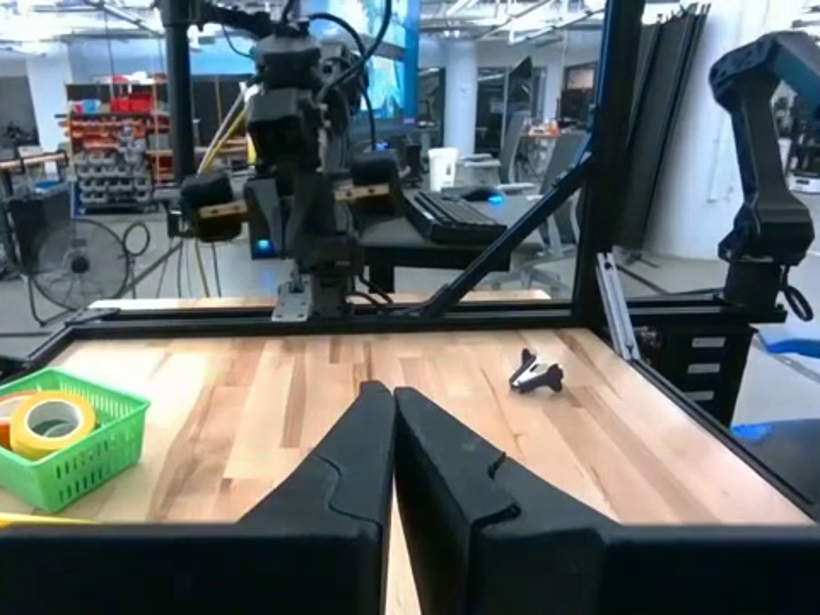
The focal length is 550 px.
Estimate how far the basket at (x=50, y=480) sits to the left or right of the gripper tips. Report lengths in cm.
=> Just about 22.5 cm left.
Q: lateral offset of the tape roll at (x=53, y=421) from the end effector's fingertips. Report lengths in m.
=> Estimate: 0.250 m left.
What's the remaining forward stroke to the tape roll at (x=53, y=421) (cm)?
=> 30.1 cm ahead.
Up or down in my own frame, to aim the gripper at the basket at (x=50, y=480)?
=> It's down.
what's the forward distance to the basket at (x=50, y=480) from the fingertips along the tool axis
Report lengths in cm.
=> I'd say 24.0 cm.
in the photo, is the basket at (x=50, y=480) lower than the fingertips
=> Yes.
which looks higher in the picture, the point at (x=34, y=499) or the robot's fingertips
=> The robot's fingertips are higher in the picture.
